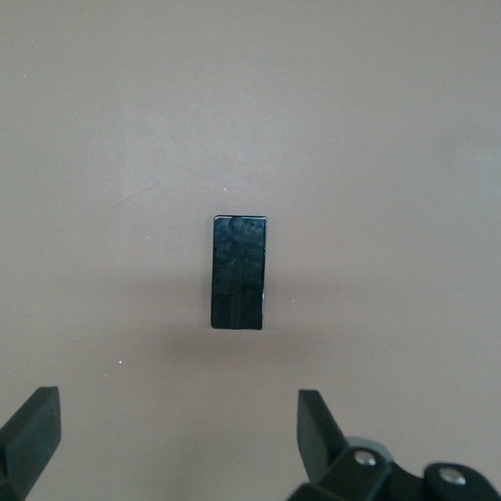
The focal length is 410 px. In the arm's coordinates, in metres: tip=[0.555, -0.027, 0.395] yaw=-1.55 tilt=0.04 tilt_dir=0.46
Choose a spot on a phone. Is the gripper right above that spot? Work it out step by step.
Phone: at (240, 235)
Spot straight below the gripper: (203, 272)
Error right in the image ≈ 0.050 m
Error up in the image ≈ 0.051 m
Image right, in the arm's axes = (cos(yaw), sin(yaw)) = (cos(-1.55), sin(-1.55)) = (0.021, -1.000)
Image up, in the arm's axes = (-sin(yaw), cos(yaw)) = (1.000, 0.021)
Move = error right * image right + error up * image up = 0.050 * (0.021, -1.000) + 0.051 * (1.000, 0.021) = (0.052, -0.049) m
Goal = tip + move = (0.555, -0.027) + (0.052, -0.049) = (0.607, -0.076) m
Length of the move = sqrt(0.052^2 + (-0.049)^2) = 0.071 m
Lined up (within 0.02 m)? 0.071 >= 0.02, so no
